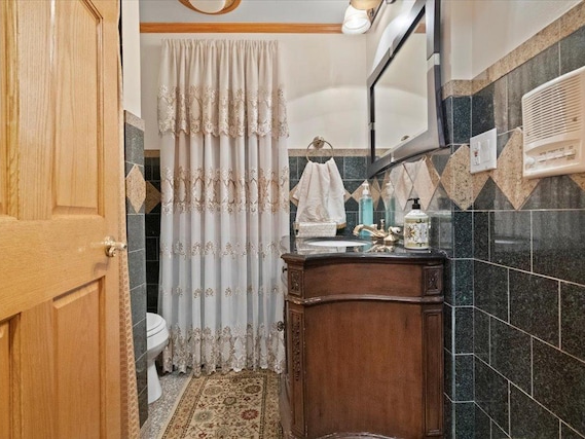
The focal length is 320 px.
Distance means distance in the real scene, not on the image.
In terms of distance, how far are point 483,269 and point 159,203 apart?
1980 millimetres

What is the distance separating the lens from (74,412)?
2.63 feet

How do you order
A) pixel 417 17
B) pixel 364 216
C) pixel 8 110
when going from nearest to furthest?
pixel 8 110, pixel 417 17, pixel 364 216

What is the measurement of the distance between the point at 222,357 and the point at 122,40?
1.89 meters

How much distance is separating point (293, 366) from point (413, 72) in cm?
138

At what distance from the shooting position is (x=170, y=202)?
2.15 meters

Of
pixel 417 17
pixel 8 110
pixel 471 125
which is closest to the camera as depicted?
pixel 8 110

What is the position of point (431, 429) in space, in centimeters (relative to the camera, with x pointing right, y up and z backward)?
(51, -78, -120)

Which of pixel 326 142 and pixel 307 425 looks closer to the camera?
pixel 307 425

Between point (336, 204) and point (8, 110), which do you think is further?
point (336, 204)

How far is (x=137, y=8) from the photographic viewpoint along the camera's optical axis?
156 cm

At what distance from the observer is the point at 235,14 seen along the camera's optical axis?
2.17 meters

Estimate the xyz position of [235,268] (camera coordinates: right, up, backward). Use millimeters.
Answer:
(-389, -339, -2213)

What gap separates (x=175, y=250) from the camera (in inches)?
86.8

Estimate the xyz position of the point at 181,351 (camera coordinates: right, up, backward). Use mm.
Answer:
(-746, -883, -2162)

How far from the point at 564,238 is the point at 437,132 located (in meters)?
0.59

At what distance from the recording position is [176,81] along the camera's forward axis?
2.16m

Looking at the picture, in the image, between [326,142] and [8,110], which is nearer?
[8,110]

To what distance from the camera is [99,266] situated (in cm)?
94

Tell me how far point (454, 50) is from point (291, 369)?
134cm

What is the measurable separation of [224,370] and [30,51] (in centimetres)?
204

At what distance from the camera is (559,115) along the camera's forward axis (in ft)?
2.55

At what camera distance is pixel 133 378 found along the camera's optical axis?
1117 millimetres
